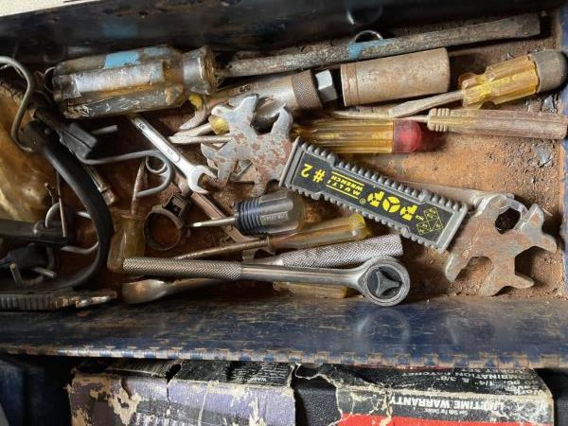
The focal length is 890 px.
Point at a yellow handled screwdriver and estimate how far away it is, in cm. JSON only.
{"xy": [330, 135], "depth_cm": 62.8}
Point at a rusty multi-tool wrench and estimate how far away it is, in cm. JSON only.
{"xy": [398, 202], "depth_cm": 60.5}
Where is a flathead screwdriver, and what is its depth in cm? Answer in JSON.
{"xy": [264, 214], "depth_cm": 62.0}
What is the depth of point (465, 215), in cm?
60.5
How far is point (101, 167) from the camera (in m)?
0.687
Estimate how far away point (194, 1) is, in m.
0.569
